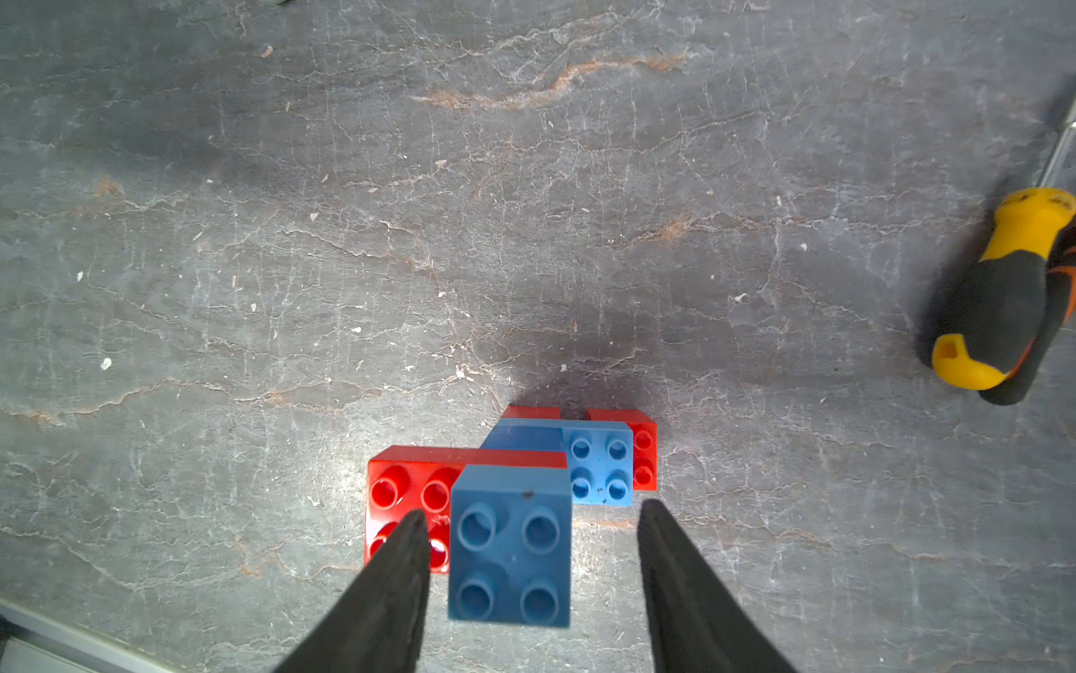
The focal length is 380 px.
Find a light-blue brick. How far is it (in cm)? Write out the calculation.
Pixel: (510, 564)
Edges: (451, 544), (570, 547)
Span in pixels = √((570 − 451)² + (547 − 544)²) = 119 px
True span ≈ 3.0 cm
Depth = focal length × true span ÷ span in pixels = 380 × 3.0 ÷ 119 = 9.6 cm
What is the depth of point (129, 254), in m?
0.25
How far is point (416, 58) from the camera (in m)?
0.25
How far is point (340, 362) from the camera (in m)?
0.24
